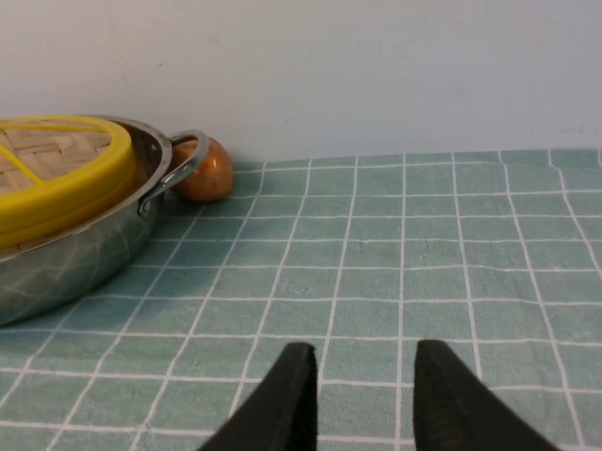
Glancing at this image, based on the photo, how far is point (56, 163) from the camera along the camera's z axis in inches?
18.28

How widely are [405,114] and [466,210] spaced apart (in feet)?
0.42

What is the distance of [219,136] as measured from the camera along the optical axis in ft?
2.00

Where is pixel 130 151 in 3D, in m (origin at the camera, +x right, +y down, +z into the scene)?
(-0.132, -0.057, 0.456)

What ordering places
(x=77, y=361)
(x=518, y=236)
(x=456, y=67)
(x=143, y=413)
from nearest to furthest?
(x=143, y=413) < (x=77, y=361) < (x=518, y=236) < (x=456, y=67)

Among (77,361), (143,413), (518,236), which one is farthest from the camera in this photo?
(518,236)

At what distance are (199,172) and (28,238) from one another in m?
0.17

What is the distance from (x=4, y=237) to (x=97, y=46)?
0.885ft

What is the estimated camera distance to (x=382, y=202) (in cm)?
51.5

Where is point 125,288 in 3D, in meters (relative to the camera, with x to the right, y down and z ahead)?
(-0.132, 0.048, 0.440)

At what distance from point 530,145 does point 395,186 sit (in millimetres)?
145

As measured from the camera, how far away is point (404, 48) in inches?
20.50

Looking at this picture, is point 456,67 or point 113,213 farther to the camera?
point 456,67

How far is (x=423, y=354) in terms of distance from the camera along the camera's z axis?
0.359ft

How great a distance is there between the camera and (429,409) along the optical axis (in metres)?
0.10

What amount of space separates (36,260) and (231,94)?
275mm

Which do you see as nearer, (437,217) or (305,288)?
(305,288)

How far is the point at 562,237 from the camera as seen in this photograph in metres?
0.43

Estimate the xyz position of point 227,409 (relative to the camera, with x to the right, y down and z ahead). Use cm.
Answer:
(-4.1, 10.5, 32.5)

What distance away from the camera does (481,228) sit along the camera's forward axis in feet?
1.49

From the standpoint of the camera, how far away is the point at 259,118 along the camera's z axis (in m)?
0.59

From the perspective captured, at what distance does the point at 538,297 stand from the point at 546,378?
7.3 centimetres

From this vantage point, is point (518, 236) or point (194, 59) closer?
point (518, 236)
